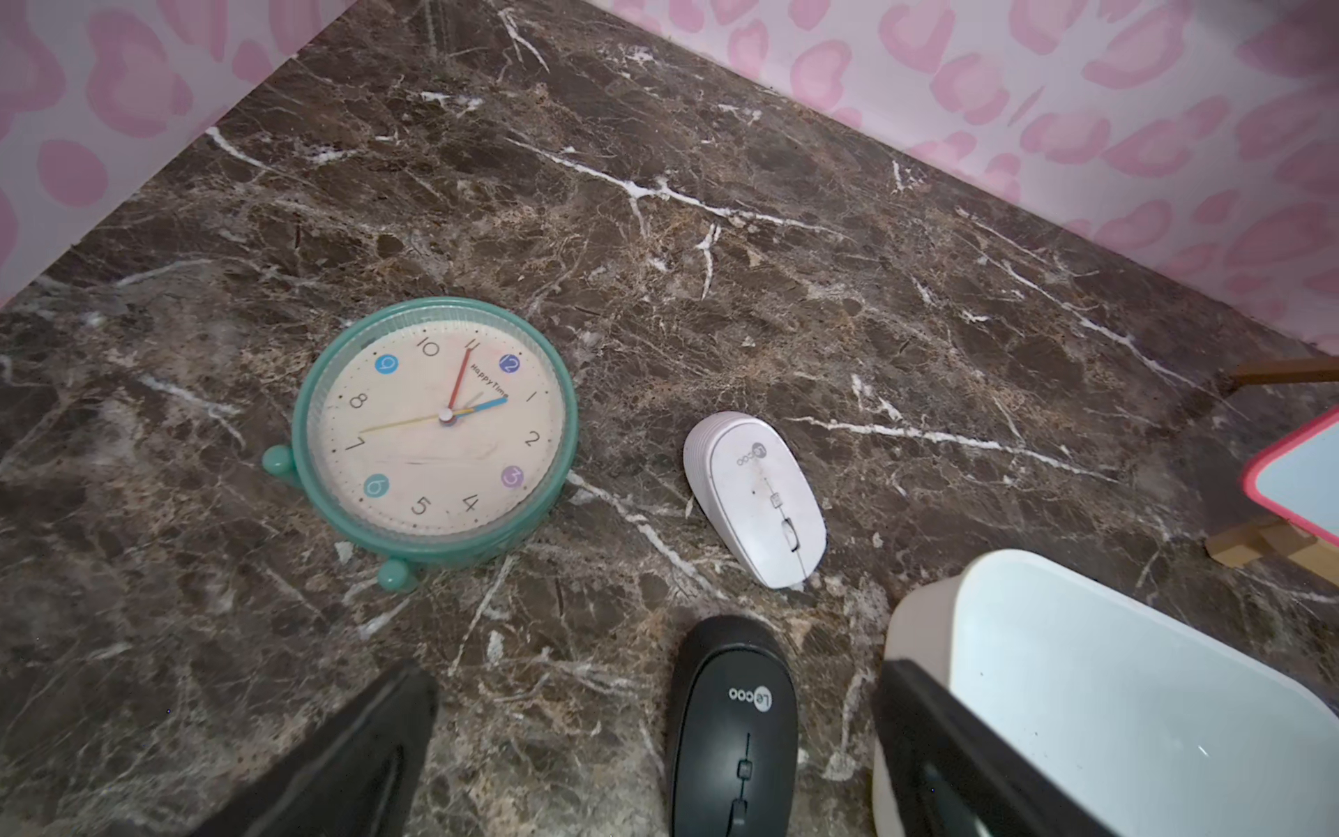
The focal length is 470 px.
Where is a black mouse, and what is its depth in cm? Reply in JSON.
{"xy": [730, 725], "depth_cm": 20.3}
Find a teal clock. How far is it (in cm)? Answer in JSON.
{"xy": [433, 434], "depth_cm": 22.2}
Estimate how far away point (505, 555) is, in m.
0.236
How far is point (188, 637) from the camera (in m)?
0.195
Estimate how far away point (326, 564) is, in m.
0.216
